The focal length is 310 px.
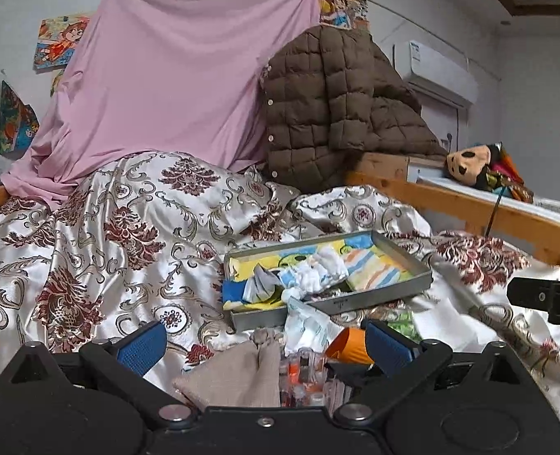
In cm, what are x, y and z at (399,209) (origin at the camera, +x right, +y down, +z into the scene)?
(31.8, -5.2, 78.0)

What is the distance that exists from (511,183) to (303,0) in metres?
1.379

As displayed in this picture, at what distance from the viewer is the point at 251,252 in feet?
2.274

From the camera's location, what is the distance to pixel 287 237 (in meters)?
0.848

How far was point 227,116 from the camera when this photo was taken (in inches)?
51.52

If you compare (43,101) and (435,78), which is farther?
(435,78)

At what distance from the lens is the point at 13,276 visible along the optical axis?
1.007 feet

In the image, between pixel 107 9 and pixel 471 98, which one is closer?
pixel 107 9

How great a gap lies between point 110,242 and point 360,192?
26.34 inches

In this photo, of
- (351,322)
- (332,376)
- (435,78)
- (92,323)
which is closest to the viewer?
(332,376)

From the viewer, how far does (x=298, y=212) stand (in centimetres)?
97.1

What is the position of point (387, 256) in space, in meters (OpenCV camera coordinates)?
(0.235, 0.062, 0.648)

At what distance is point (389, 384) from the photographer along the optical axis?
68 mm

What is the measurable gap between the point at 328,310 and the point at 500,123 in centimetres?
307.9

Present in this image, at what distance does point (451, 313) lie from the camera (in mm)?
315

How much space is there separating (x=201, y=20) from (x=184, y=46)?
169mm

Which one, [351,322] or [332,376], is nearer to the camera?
[332,376]

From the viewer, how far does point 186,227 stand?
74.0 cm

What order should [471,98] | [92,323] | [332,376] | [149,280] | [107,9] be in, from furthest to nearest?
1. [471,98]
2. [107,9]
3. [149,280]
4. [92,323]
5. [332,376]

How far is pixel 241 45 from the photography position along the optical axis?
1256 millimetres

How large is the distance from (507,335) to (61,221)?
3.268 feet

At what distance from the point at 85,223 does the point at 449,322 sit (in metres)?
0.731

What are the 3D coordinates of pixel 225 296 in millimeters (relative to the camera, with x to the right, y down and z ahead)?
(-90, 115, 497)
